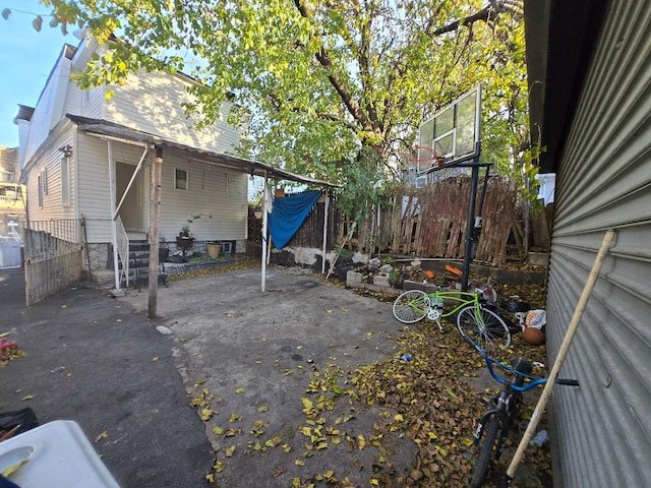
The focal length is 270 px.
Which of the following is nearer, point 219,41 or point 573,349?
point 573,349

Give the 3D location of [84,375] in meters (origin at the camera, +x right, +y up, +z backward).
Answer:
(-2.62, -1.44, -2.98)

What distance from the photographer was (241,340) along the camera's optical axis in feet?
13.1

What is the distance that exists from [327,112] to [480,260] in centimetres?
753

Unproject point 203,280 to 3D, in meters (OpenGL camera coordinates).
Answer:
(-3.35, -0.99, -7.53)

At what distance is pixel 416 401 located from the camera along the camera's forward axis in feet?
8.78

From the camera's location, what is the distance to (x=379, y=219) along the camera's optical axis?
7.59m

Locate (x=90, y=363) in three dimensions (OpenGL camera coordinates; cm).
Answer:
(-278, -141, -322)

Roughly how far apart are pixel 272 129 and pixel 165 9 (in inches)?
225

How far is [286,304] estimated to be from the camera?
5.67 meters

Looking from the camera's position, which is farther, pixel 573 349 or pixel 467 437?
pixel 467 437

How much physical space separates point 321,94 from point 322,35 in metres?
1.72

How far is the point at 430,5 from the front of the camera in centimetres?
758

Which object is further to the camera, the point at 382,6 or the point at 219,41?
the point at 382,6

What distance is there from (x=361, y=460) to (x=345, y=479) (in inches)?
8.2

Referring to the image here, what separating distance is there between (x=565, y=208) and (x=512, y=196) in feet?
8.98

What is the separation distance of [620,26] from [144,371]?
4771 millimetres

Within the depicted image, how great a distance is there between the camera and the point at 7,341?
12.0ft

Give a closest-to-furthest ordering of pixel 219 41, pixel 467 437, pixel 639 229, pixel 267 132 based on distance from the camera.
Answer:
pixel 639 229 → pixel 467 437 → pixel 219 41 → pixel 267 132

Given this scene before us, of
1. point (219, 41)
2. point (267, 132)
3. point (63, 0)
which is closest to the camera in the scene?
point (63, 0)

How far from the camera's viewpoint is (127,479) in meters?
1.85

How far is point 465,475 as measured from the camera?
1913 mm

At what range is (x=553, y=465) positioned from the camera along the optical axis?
1.86 metres
